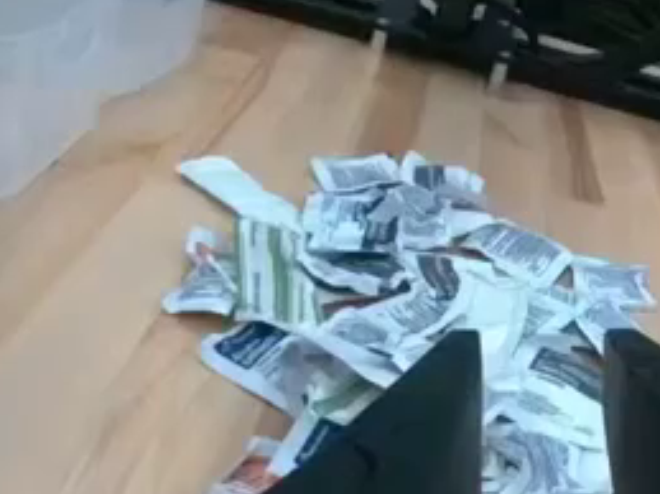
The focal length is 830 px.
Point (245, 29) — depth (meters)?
0.695 m
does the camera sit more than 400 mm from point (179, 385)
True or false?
False
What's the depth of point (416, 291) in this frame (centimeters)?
39.7 cm
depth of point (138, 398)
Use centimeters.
31.9 cm
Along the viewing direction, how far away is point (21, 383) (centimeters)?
31.6 cm
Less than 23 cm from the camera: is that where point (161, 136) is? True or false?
False
